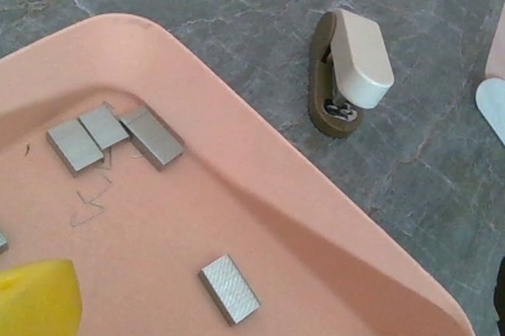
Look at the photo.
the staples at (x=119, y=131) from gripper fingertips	127 millimeters
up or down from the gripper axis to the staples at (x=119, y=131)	down
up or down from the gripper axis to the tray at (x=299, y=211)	down
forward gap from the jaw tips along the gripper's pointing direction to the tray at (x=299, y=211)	86 millimeters
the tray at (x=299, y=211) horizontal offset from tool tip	5 millimeters right
